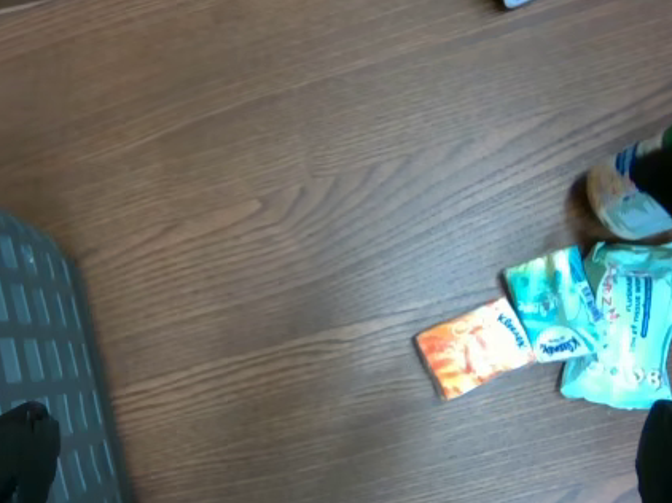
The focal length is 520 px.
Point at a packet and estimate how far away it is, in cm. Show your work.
Location: (618, 378)
Edge pixels: (614, 406), (638, 245)
Size in pixels = sqrt((638 - 614)^2 + (406 - 245)^2) = 163 px
Actual size ≈ 11.9 cm
Depth = focal length * actual size / size in pixels = 520 * 11.9 / 163 = 38.0 cm
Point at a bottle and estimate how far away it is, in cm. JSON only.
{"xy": [632, 214], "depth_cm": 36.0}
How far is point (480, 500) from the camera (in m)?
0.386
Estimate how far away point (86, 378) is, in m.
0.386
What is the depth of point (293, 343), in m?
0.419
